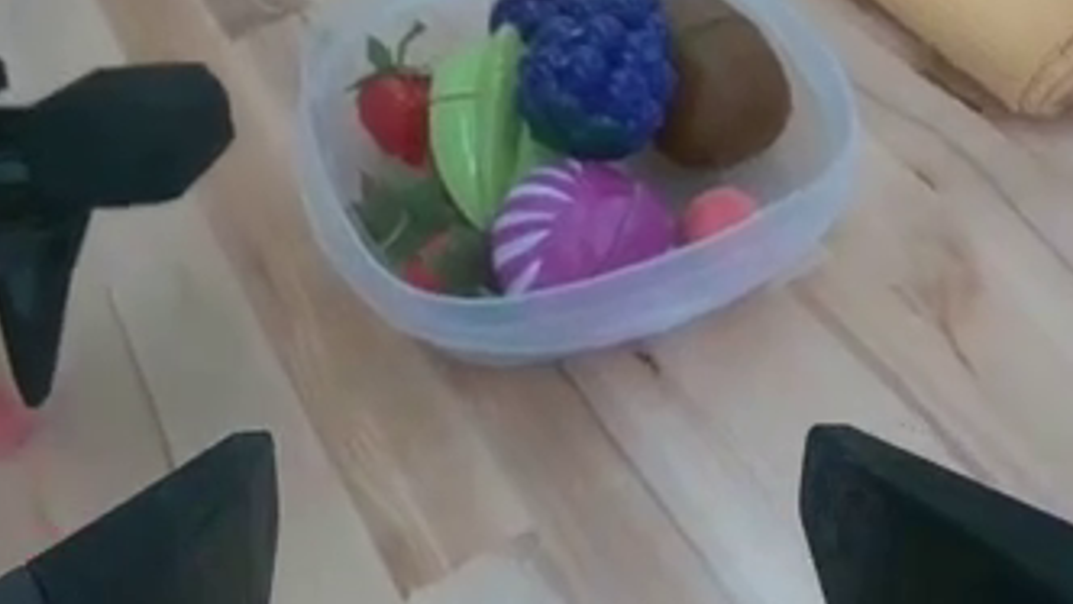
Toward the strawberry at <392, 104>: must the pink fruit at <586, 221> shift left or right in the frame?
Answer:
Left.
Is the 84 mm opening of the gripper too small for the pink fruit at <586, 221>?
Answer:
No.
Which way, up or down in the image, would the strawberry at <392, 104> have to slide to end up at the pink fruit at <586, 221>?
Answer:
Down.
